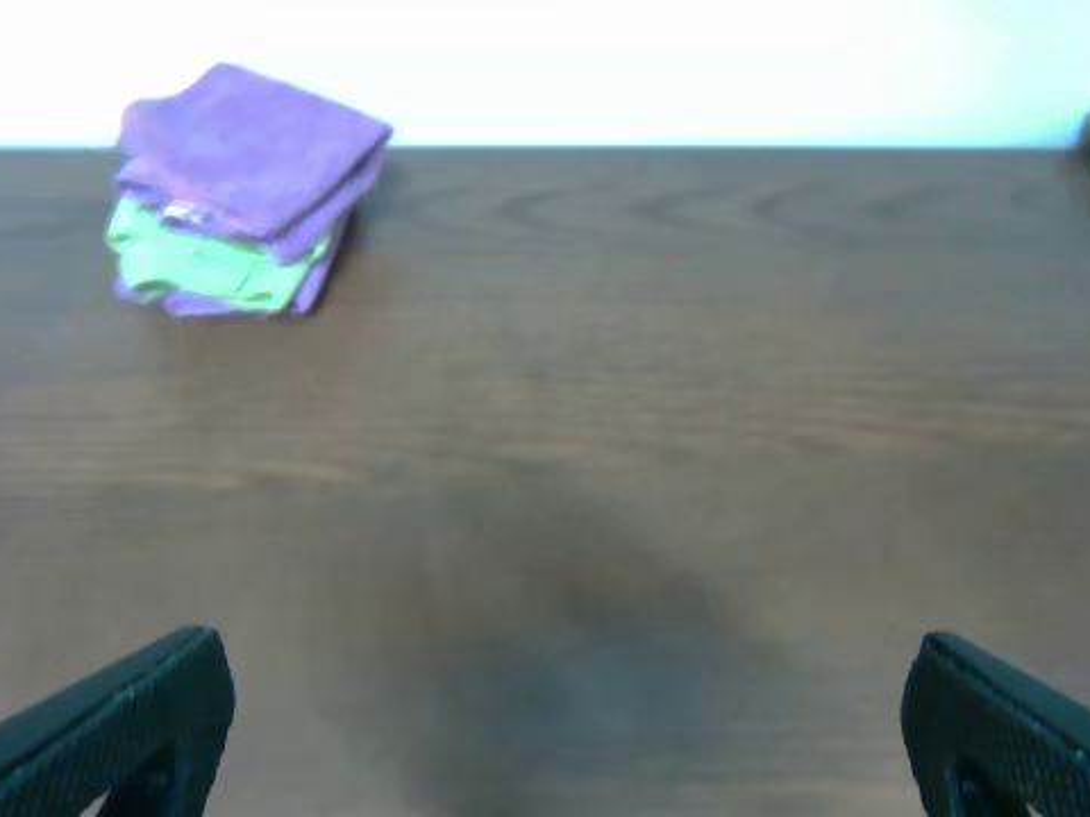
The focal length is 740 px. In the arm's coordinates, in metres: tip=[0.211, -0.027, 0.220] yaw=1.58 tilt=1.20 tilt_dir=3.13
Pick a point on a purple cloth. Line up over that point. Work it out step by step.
Purple cloth: at (255, 159)
Spot straight below the gripper: below the image
Error right in the image ~ -0.179 m
Error up in the image ~ 0.372 m
Image right, in the arm's axes = (cos(yaw), sin(yaw)) = (cos(1.58), sin(1.58)) = (-0.009, 1.000)
Image up, in the arm's axes = (-sin(yaw), cos(yaw)) = (-1.000, -0.009)
Move = error right * image right + error up * image up = -0.179 * (-0.009, 1.000) + 0.372 * (-1.000, -0.009) = (-0.370, -0.182) m
Target = tip + move = (0.211, -0.027) + (-0.370, -0.182) = (-0.159, -0.209) m
Distance to move = sqrt((-0.370)**2 + (-0.182)**2) = 0.412 m
Lined up already (within 0.02 m)? 0.412 >= 0.02, so no
